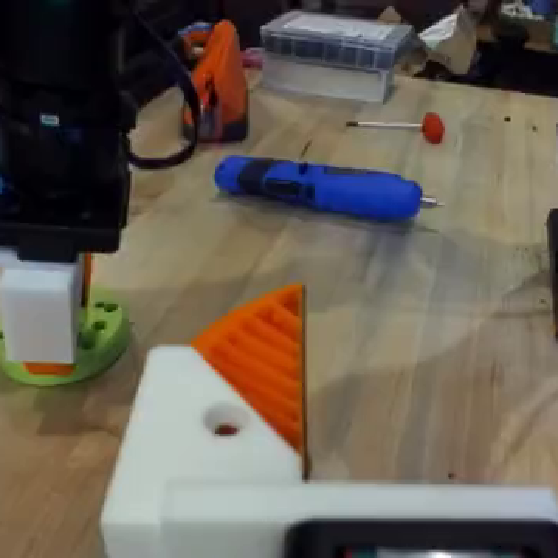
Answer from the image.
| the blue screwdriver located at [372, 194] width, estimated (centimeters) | 4.1 |
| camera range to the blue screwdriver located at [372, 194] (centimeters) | 52.9 |
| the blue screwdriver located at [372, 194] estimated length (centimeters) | 23.5 |
